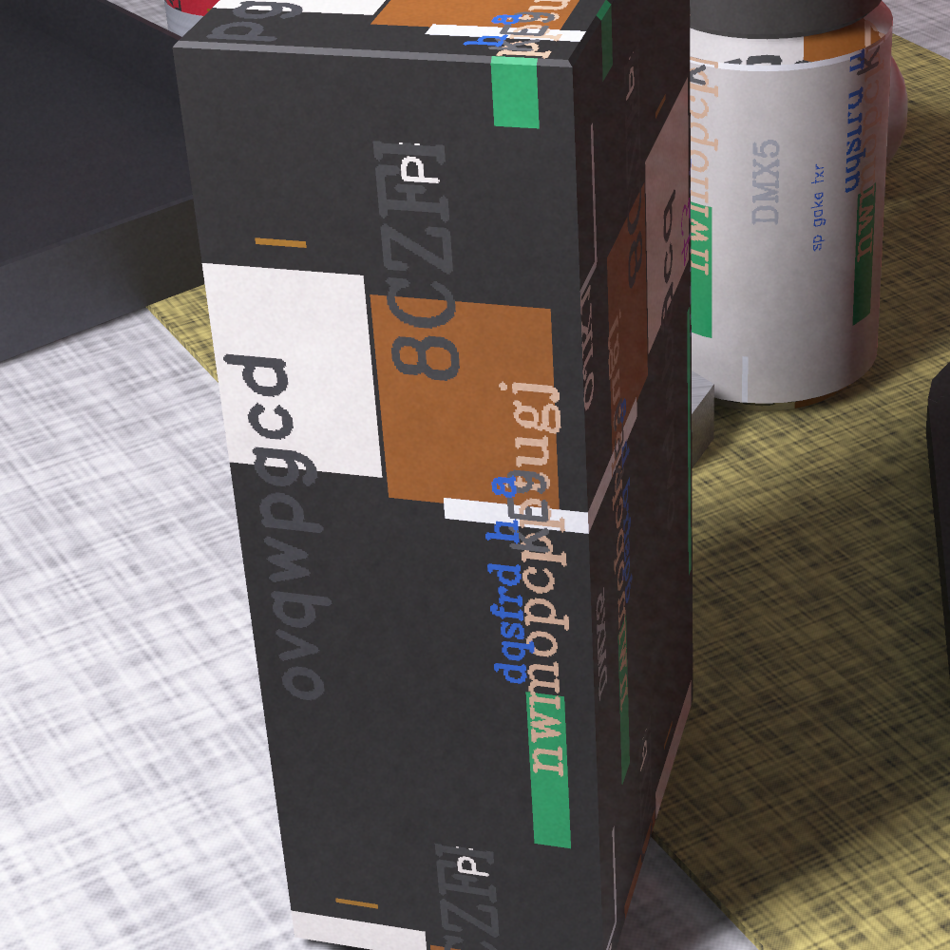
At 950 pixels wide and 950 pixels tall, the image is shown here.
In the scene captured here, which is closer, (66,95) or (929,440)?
(929,440)

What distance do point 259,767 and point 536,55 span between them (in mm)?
213

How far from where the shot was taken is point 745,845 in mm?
448

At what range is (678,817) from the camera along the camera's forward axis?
0.46 meters

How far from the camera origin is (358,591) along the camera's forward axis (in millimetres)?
380

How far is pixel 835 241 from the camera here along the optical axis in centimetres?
56.4

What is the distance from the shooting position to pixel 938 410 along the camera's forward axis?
0.57 metres

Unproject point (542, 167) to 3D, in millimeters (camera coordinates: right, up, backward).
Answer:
(10, 46, -327)

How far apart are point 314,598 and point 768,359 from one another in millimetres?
228

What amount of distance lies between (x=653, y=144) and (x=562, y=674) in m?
0.09

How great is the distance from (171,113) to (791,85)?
1.033ft

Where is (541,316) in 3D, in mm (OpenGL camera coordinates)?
(10, 25, -341)

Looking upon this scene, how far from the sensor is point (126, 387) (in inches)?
24.81

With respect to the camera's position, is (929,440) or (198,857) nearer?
(198,857)

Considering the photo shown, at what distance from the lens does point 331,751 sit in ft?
1.32

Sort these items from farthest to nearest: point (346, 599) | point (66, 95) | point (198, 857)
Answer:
point (66, 95) > point (198, 857) > point (346, 599)

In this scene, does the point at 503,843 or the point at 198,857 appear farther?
the point at 198,857

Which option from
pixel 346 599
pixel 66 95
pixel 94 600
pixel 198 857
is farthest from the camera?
pixel 66 95

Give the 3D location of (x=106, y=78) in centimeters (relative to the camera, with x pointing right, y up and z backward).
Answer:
(-13.8, 14.9, -82.1)

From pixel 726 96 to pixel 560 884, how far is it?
0.22 meters

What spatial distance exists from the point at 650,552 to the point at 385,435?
78 millimetres

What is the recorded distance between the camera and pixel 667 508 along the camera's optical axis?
43.2 centimetres

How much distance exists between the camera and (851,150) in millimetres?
553
